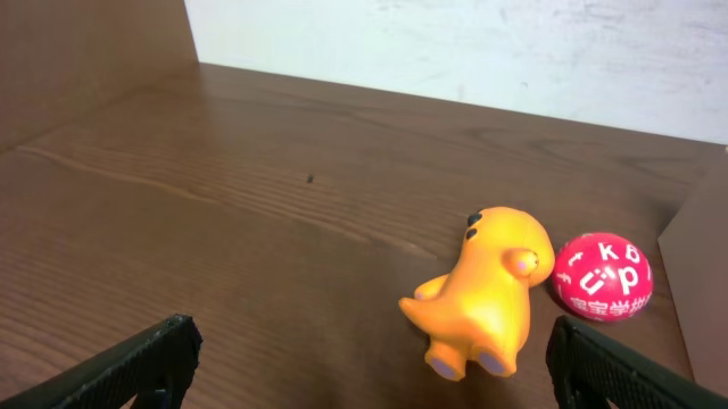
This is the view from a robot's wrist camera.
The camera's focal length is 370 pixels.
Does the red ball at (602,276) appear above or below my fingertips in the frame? above
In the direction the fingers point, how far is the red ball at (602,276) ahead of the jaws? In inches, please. 5.1
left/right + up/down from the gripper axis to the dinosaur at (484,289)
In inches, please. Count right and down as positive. (2.7, 2.7)
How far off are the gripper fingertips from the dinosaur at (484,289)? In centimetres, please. 14.3
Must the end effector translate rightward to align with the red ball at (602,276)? yes
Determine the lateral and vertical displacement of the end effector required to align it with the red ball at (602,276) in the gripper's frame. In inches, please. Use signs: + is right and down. (6.2, 3.1)
